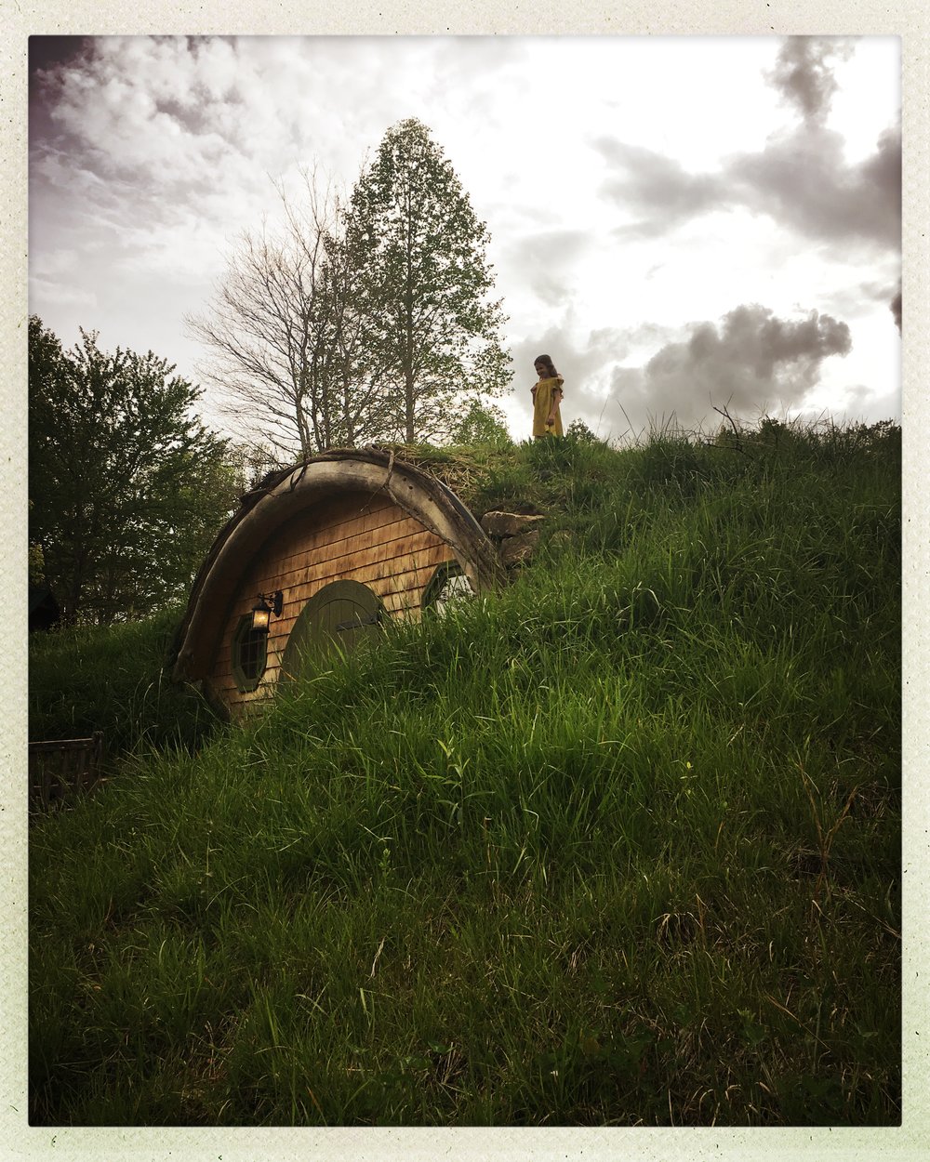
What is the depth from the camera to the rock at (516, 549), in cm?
468.2
